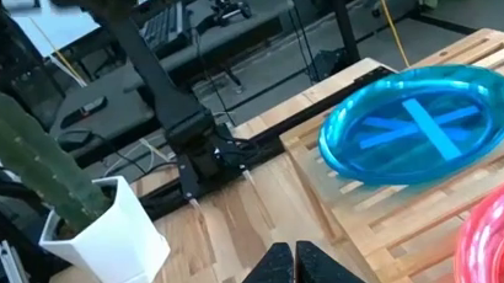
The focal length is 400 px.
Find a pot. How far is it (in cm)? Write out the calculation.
Location: (105, 245)
Edges: (76, 265), (147, 213)
Size in the image = sqrt((147 - 76)^2 + (265 - 213)^2) = 88 px
Real size: about 12.3 cm
Distance = focal length * real size / size in the image = 400 * 12.3 / 88 = 55.9 cm
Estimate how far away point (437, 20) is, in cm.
286.9
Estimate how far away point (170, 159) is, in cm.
88.6
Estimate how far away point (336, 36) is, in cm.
331.3
